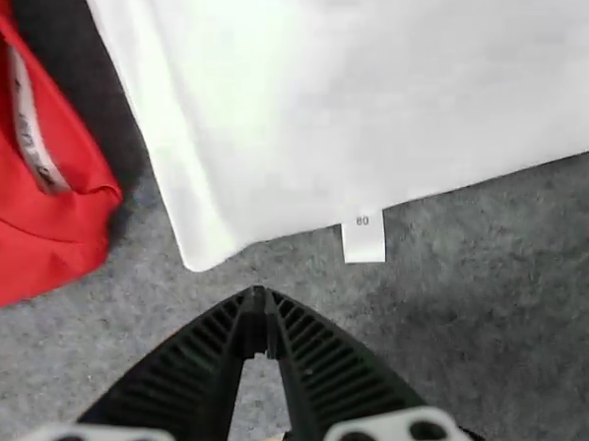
foreground pick, point (x=105, y=116) vs point (x=546, y=347): point (x=105, y=116)
depth of the red shirt at pixel (x=32, y=210): 152 millimetres
point (x=445, y=159) depth value: 168 millimetres
